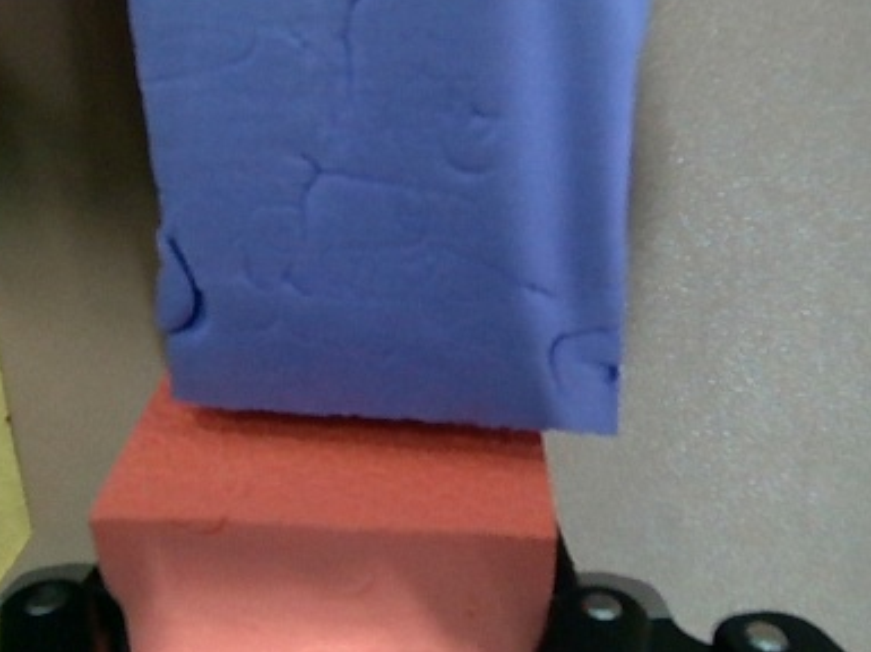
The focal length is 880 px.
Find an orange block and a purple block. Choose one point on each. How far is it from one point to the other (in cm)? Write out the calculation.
Orange block: at (333, 582), depth ≈ 10.9 cm
Purple block: at (392, 114), depth ≈ 10.2 cm
Offset across the image ≈ 5.8 cm
Depth offset = 10.9 - 10.2 = 0.7 cm
Total distance = √(offset across the image² + depth offset²) = √(5.8² + 0.7²) = 5.8 cm
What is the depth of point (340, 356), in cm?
11.4
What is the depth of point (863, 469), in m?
0.172
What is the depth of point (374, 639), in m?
0.113
